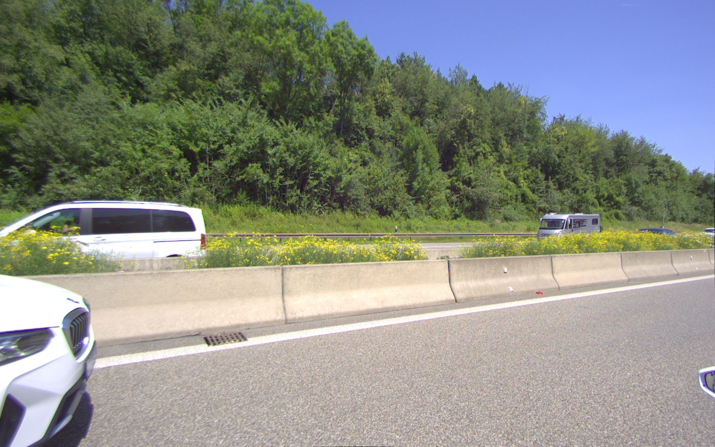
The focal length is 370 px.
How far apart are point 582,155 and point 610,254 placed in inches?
2841

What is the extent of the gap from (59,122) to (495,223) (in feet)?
134

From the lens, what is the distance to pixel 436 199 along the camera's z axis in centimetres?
4397

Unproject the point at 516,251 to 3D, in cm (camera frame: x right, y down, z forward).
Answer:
(395, 61, 928)

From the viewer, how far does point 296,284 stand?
5761mm

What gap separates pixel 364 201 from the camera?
36.7m

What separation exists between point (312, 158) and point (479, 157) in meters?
27.3

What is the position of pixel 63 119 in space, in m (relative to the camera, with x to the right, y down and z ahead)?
(-20.04, -6.97, 24.78)

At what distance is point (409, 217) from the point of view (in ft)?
127

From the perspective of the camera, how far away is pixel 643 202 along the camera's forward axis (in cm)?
7301

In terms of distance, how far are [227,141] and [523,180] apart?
42562 mm

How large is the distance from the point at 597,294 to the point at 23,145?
32.0 m

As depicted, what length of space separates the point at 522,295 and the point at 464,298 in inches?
60.7

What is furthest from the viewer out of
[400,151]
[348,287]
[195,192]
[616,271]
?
[400,151]

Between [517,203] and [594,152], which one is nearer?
[517,203]

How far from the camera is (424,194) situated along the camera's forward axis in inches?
1801

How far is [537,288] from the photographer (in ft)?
28.5

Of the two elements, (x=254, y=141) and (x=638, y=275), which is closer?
(x=638, y=275)

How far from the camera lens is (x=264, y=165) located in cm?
3298

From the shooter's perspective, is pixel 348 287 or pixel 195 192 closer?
pixel 348 287

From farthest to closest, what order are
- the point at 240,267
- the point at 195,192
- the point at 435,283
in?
1. the point at 195,192
2. the point at 435,283
3. the point at 240,267

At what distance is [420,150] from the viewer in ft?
144

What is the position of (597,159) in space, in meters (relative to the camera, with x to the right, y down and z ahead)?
(50.82, -13.77, 78.50)
